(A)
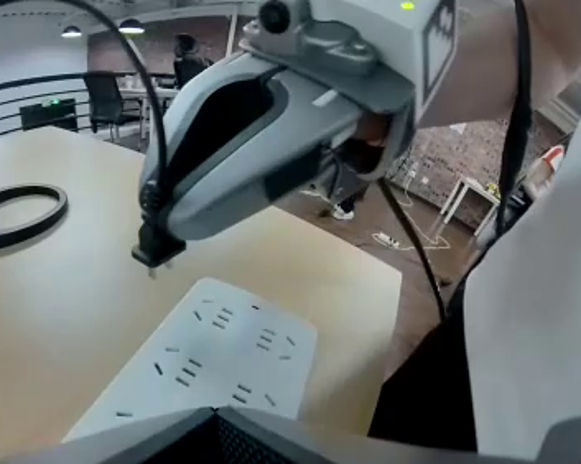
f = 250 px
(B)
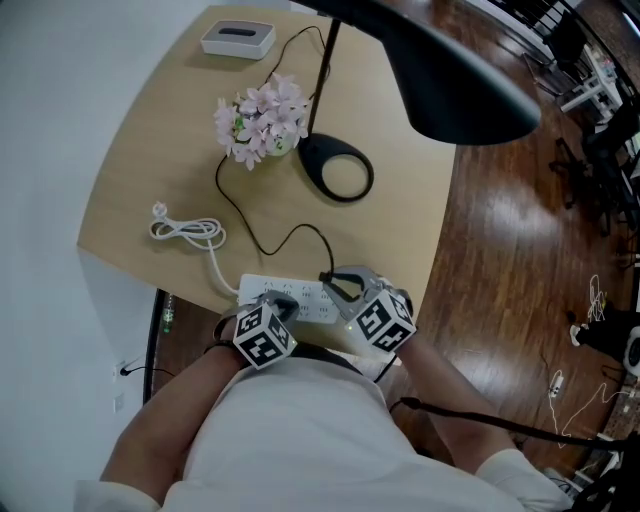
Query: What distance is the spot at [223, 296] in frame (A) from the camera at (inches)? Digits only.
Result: 6.3
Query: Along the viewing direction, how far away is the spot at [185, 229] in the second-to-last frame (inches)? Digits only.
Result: 4.0
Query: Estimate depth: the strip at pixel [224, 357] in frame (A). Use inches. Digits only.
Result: 4.8
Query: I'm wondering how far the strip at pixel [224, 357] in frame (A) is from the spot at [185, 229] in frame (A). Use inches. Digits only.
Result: 2.9
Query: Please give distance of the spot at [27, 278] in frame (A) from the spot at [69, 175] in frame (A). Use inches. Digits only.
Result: 10.1
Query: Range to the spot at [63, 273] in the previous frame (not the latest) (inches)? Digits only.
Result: 5.9
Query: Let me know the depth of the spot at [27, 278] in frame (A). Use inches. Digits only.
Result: 5.0
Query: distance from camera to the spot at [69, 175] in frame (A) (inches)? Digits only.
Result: 11.8
